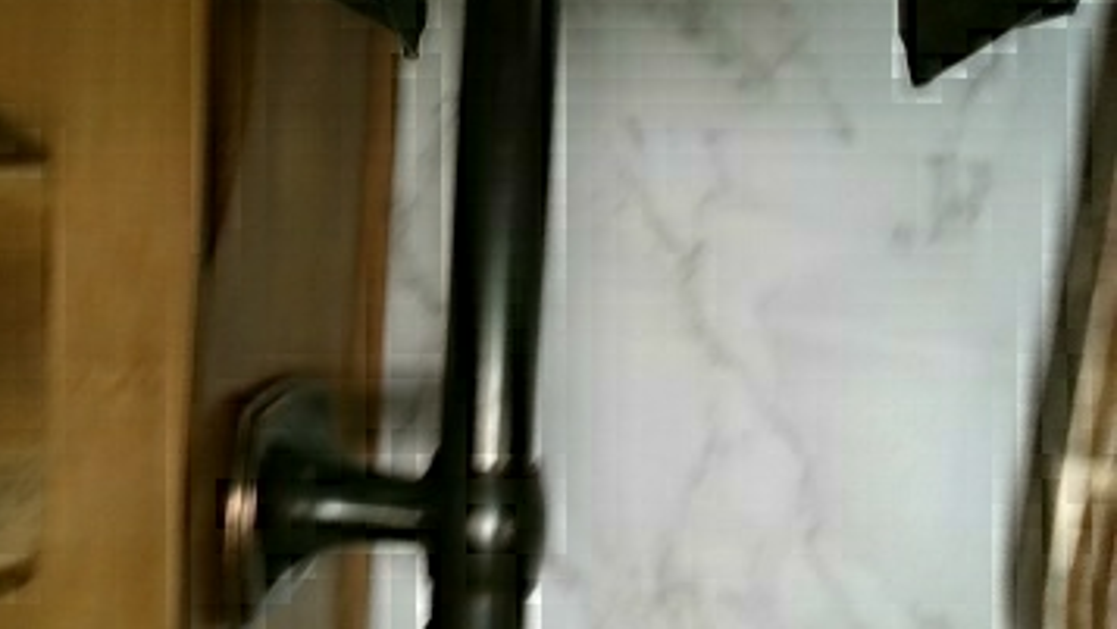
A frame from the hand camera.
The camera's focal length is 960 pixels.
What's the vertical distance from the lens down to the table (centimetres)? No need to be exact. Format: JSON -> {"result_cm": 29}
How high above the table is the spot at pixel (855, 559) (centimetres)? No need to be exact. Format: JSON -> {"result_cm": 0}
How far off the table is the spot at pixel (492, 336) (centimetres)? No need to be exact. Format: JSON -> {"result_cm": 9}
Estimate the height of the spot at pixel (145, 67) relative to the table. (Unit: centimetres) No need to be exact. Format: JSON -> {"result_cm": 13}
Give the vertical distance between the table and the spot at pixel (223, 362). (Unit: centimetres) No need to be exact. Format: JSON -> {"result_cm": 11}
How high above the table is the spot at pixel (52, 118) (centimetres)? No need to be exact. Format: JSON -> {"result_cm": 13}
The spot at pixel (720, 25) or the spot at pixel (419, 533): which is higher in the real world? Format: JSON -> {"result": "spot at pixel (419, 533)"}
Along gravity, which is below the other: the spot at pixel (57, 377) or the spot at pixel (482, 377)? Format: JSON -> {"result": "spot at pixel (482, 377)"}
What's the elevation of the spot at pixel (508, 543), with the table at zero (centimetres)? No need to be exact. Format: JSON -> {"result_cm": 9}
